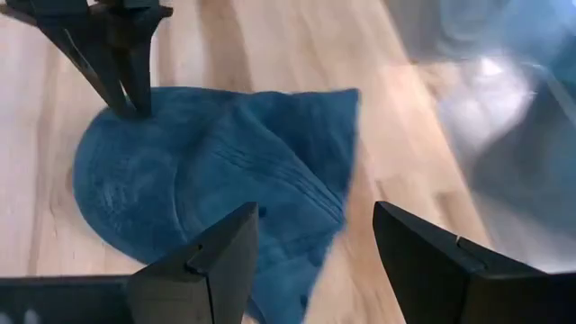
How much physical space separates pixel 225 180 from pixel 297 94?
0.345 ft

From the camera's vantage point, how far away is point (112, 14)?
17.3 centimetres

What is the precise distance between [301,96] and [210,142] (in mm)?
94

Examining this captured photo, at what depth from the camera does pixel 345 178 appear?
250 mm

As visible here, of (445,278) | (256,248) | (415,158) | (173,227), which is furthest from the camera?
(415,158)

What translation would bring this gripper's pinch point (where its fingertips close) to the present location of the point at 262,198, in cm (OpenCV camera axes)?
(-3.3, 0.9, 12.2)

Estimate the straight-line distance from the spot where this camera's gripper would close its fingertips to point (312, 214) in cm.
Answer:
12.1

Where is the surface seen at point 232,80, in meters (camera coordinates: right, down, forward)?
(-0.056, -0.080, 0.282)

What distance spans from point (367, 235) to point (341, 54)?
0.190 m

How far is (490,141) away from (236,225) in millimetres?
298

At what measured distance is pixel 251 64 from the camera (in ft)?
0.961

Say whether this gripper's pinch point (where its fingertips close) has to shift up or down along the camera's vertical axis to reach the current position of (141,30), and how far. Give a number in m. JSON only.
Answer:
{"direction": "up", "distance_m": 0.102}

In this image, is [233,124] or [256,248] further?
[233,124]

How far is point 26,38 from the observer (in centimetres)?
27.6

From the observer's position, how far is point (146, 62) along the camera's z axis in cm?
19.9

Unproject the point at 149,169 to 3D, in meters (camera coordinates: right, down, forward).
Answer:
(-0.112, 0.005, 0.231)

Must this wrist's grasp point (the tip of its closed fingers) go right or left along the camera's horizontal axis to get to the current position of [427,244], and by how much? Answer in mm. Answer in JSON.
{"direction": "right", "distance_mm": 23}

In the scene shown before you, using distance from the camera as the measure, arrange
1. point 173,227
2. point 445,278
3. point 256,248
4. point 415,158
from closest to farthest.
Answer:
point 445,278 → point 256,248 → point 173,227 → point 415,158

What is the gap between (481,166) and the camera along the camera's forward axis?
0.901ft

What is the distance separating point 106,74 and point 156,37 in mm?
131

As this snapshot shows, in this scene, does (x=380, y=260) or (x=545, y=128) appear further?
(x=545, y=128)

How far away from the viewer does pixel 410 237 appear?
0.079 metres

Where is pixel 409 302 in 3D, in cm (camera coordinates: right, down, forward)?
(3.3, 3.9, 8.1)

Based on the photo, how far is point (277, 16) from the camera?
0.323 metres

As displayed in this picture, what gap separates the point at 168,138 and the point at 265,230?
0.112 metres

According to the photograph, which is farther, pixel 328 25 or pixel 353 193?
pixel 328 25

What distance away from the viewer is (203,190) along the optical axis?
22.9 centimetres
